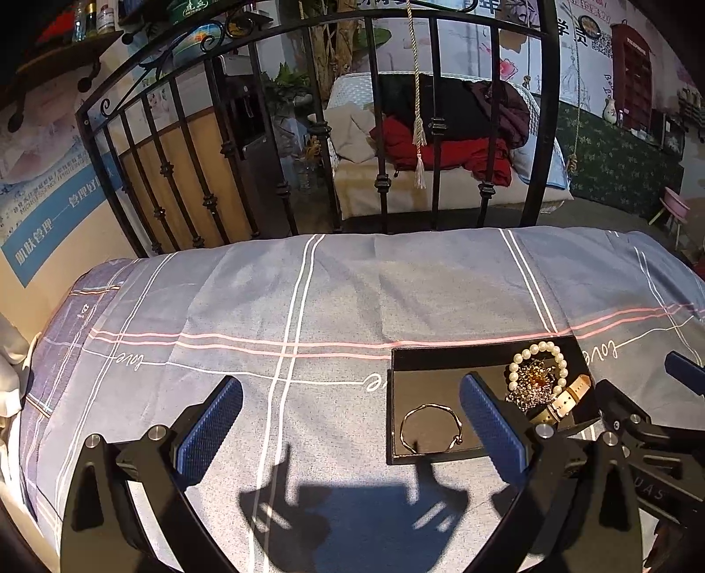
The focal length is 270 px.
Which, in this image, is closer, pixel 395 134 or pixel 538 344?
pixel 538 344

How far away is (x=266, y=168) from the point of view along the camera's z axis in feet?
3.62

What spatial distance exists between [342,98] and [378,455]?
1.43 m

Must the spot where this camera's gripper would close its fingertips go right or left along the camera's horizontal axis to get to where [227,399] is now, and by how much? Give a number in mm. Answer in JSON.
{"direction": "left", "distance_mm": 47}

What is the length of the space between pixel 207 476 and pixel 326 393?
5.68 inches

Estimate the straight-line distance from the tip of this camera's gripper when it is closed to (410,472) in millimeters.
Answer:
132

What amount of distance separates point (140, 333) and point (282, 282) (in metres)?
0.24

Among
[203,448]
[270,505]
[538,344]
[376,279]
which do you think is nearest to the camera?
[203,448]

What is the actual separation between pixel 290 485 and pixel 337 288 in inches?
8.91

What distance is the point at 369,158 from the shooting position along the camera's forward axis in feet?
3.49

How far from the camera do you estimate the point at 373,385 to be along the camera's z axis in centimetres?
24.7

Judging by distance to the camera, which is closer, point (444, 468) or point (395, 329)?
point (444, 468)

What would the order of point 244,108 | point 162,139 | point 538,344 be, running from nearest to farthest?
point 538,344, point 162,139, point 244,108

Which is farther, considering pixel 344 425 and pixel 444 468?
pixel 344 425

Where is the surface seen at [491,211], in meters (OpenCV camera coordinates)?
(0.562, -0.344, 0.941)

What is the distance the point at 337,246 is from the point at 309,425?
0.842 feet

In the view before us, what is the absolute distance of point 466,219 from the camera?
1003 mm

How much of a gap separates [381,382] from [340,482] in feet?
0.34

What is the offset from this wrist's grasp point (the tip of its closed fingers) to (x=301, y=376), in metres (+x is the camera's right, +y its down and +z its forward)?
(-0.050, 0.044, 0.128)

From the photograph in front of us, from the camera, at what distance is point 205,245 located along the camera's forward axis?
29.07 inches

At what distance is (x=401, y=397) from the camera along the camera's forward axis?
0.24 metres

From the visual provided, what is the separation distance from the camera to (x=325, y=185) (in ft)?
5.40

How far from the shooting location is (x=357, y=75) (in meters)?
1.07

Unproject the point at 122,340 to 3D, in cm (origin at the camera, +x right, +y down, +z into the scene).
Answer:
(-36.2, 6.8, 30.8)

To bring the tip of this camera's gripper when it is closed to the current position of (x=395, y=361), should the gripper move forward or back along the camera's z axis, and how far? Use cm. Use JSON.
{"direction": "forward", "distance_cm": 10.9}

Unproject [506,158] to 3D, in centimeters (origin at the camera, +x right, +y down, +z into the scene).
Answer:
(67.1, -60.0, 91.6)

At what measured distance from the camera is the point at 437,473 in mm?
182
